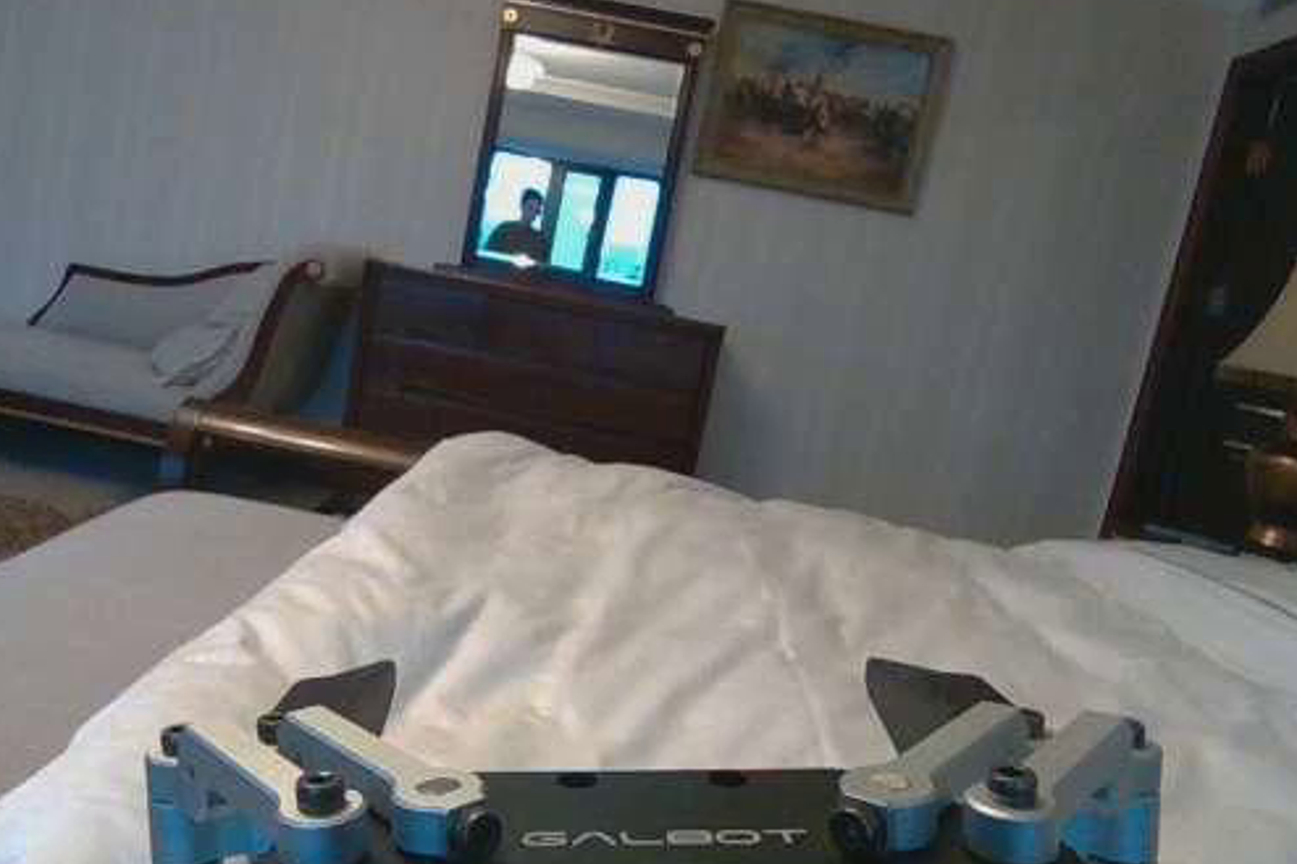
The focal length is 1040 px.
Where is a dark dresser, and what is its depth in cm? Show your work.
Location: (592, 376)
Edge pixels: (359, 346), (711, 388)
Apparent size = sqrt((711 - 359)^2 + (388 - 346)^2) = 354 px
Actual size: about 113.7 cm
Distance = focal length * actual size / apparent size = 1040 * 113.7 / 354 = 334.0 cm
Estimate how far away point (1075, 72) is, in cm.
358.5
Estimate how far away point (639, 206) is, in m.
3.69
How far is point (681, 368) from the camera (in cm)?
330.9
